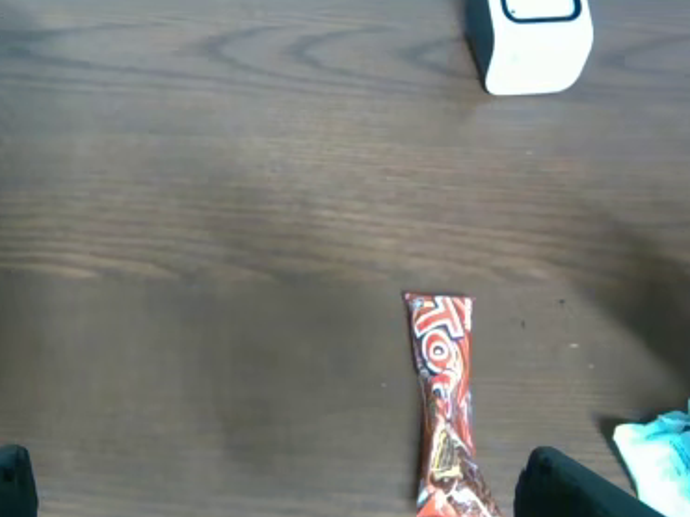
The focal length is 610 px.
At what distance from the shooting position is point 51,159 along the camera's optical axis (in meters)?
0.49

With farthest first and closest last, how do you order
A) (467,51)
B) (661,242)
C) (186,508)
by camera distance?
1. (467,51)
2. (661,242)
3. (186,508)

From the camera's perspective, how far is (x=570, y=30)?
1.774 feet

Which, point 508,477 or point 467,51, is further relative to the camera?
point 467,51

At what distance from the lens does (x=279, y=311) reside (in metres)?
0.45

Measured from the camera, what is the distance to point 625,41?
2.094ft

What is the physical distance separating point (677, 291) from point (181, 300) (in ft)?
1.25

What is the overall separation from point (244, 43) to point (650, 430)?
0.47 m

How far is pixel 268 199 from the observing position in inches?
19.49

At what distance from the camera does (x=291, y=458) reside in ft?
1.30

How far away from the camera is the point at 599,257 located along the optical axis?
0.50 meters

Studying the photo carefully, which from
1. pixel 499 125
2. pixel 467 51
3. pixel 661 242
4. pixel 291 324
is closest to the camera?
pixel 291 324

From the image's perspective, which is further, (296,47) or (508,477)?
(296,47)

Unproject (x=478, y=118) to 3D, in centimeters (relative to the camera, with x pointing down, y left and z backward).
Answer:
(-12.7, -11.8, -56.6)

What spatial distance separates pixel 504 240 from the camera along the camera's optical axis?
502 millimetres

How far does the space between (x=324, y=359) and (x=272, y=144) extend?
0.659 feet

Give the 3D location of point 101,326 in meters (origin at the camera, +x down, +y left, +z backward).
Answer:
(0.050, 0.179, -0.424)

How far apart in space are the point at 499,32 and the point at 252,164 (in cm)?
23.9

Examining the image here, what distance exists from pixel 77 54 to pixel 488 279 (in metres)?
0.43

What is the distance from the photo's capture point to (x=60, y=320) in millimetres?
421

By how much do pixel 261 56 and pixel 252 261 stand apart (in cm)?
22.5

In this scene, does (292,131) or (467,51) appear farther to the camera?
(467,51)

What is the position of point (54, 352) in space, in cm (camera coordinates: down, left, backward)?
(6.7, 20.8, -41.0)
